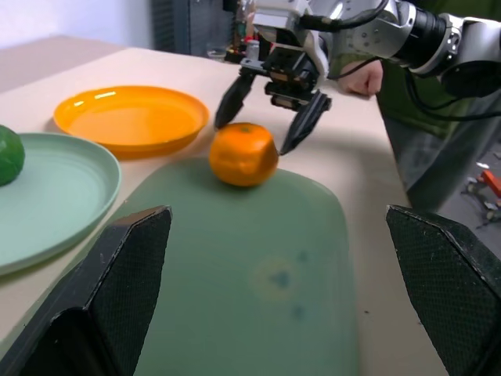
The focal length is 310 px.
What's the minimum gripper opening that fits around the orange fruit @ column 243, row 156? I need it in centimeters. about 6.8 centimeters
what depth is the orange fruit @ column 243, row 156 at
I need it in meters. about 0.288 meters
